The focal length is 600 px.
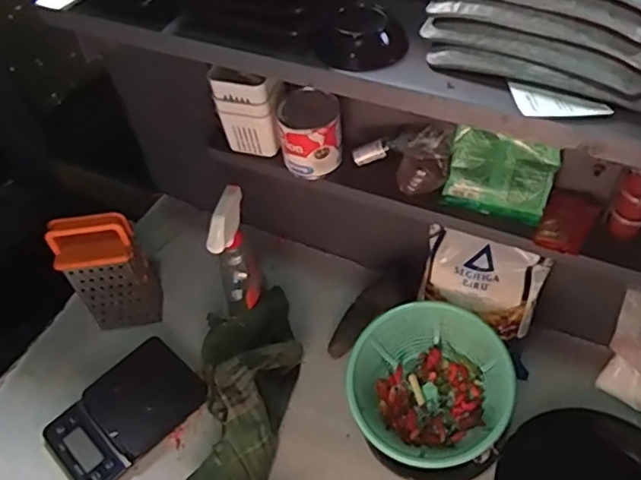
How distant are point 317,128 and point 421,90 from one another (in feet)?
0.914

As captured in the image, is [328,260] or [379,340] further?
[328,260]

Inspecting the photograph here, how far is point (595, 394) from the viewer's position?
799 millimetres

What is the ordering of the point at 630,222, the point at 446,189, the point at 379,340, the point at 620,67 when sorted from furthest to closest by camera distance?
the point at 379,340, the point at 446,189, the point at 630,222, the point at 620,67

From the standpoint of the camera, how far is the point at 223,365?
785 millimetres

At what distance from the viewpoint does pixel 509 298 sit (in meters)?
0.757

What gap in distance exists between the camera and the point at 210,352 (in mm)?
846

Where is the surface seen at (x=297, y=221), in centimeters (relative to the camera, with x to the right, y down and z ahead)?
(-3.9, -3.2, 103.6)

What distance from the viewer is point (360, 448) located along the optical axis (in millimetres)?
766

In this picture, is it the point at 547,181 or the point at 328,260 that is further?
the point at 328,260

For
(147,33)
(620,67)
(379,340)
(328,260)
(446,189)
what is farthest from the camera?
(328,260)

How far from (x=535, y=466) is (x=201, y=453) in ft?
1.369

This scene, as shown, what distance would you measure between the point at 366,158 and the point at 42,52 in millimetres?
1437

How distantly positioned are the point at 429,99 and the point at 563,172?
32.4 cm

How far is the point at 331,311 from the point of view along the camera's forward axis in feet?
2.987

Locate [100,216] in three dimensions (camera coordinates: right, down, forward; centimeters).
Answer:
(-28.6, -3.0, 78.0)

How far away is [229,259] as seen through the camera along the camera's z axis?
80.0 cm

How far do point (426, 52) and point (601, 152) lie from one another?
0.438ft

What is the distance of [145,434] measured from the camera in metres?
0.791

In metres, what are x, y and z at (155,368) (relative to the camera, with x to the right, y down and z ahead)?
(-0.231, 0.181, 0.840)

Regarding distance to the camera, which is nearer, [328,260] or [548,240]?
[548,240]

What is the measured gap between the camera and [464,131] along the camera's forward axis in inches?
25.78

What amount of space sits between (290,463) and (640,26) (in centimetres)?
62.6
